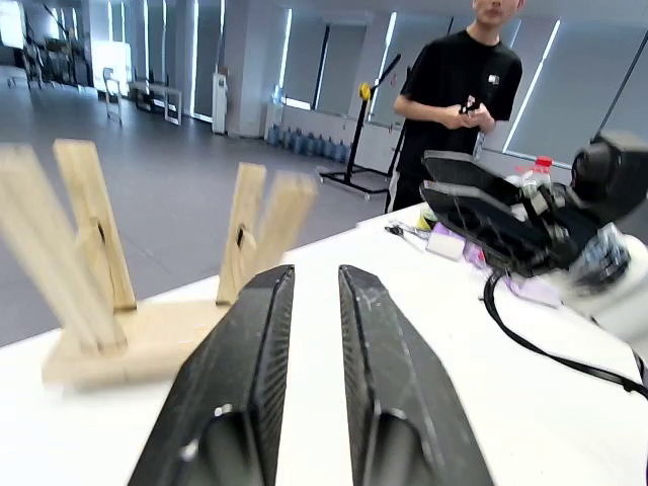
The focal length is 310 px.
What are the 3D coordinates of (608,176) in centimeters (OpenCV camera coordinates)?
(16.1, -4.7, 17.3)

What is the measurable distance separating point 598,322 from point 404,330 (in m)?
0.25

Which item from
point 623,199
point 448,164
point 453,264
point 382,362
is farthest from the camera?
point 453,264

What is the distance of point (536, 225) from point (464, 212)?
53 millimetres

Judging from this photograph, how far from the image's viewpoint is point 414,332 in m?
0.06

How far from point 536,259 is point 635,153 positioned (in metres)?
0.07

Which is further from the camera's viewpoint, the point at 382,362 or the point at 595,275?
the point at 595,275

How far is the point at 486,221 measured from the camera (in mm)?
185

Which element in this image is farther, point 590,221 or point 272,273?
point 590,221

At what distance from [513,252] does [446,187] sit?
63mm

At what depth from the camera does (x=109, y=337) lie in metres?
0.31

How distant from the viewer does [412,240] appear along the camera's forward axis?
94.4 centimetres

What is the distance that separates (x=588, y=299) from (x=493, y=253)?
82 mm

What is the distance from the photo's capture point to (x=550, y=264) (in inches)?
7.82

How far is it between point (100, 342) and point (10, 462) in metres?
0.12

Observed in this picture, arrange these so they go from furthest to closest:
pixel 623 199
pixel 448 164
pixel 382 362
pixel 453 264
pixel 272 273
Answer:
pixel 453 264 > pixel 448 164 > pixel 623 199 > pixel 272 273 > pixel 382 362

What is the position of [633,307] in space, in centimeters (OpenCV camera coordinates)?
(21.0, 3.3, 20.6)

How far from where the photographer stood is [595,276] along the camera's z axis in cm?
20.7

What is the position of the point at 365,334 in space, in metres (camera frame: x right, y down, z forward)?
(0.008, 0.015, 0.063)

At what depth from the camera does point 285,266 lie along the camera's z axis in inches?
3.53

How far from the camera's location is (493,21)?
1.10 meters

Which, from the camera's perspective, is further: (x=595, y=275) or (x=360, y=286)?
(x=595, y=275)

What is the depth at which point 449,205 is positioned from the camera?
7.33 inches
